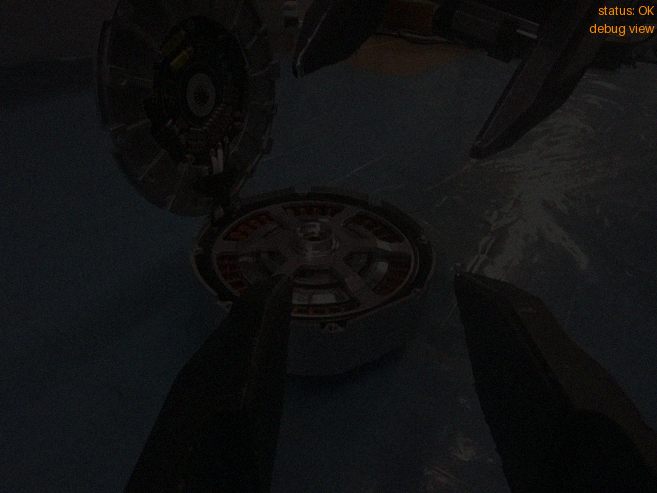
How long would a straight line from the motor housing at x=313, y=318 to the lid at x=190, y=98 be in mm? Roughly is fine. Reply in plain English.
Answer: My estimate is 93 mm.
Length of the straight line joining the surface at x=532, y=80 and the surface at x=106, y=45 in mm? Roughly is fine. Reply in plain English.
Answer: roughly 115 mm
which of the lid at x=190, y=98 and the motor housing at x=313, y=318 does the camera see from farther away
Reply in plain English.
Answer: It would be the lid.
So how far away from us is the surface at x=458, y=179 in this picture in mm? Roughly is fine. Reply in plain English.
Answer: It's about 299 mm away.
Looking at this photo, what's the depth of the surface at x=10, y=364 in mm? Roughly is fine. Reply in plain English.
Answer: Its depth is about 141 mm.
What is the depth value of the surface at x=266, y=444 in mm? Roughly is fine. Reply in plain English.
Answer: Maybe 74 mm.
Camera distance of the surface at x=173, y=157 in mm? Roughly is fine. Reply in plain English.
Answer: Around 145 mm.
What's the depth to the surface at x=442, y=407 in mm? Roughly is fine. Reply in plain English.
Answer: It's 138 mm away.
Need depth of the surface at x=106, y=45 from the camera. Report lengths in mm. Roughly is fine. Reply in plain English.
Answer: Approximately 108 mm.
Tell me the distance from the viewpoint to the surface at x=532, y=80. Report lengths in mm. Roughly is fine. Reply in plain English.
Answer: Maybe 106 mm.
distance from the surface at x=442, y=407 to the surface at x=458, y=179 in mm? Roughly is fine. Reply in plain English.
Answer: It's about 201 mm.
